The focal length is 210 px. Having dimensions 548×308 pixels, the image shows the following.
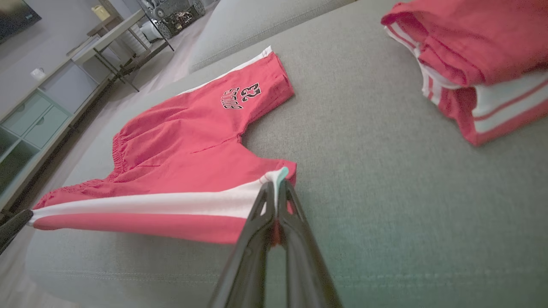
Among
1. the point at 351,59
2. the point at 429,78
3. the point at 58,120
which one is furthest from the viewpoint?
the point at 58,120

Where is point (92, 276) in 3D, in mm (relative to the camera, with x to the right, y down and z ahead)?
(-261, 152, 292)

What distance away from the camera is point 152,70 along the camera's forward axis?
2.24m

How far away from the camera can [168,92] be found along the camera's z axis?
0.49m

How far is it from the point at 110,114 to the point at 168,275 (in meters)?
2.34

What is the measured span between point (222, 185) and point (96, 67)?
9.801ft

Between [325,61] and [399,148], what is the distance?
0.552ft

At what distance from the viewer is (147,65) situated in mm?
2493

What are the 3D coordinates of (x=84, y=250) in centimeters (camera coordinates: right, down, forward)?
(-29.6, 12.5, 31.9)

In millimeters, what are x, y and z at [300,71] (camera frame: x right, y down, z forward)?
(37, -140, 295)

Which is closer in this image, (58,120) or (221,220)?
(221,220)

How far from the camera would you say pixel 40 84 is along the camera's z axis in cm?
170.0

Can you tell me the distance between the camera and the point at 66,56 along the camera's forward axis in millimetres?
2204

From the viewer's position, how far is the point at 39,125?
1657mm

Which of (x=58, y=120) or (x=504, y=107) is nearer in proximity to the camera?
(x=504, y=107)

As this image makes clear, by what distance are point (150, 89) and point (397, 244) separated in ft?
7.33

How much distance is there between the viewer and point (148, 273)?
251mm

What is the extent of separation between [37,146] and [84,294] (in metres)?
2.15

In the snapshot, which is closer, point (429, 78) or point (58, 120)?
point (429, 78)

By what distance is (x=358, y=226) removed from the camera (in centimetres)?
17.6

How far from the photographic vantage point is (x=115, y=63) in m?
2.50

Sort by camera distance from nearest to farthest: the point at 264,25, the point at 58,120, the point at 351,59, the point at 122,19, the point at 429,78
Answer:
the point at 429,78 < the point at 351,59 < the point at 264,25 < the point at 58,120 < the point at 122,19

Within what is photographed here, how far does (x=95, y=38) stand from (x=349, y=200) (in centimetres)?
330.9
